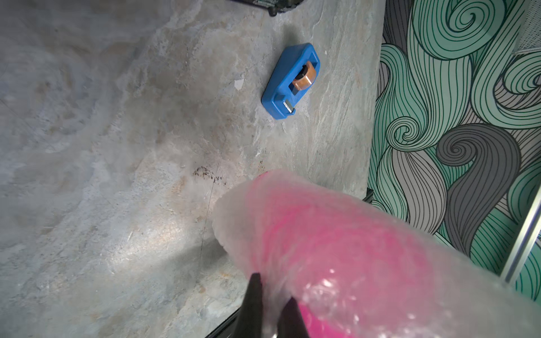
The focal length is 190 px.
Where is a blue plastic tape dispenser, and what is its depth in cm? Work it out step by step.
Pixel: (296, 72)
Opposite edges: (274, 69), (307, 90)
Size in pixels = √((307 - 274)² + (90 - 69)²) = 39 px
Actual size ≈ 6.5 cm
Distance from the camera = focal length · actual size / size in pixels = 190 · 6.5 / 39 = 31.7 cm
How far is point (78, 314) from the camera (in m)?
0.214
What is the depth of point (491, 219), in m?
0.550
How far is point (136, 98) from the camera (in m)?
0.211
